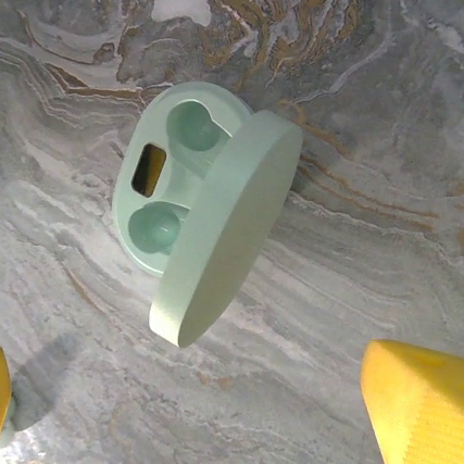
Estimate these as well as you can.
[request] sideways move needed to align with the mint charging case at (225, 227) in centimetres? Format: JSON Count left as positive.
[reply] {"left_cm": -0.7}
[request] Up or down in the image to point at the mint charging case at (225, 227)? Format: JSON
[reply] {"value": "up"}
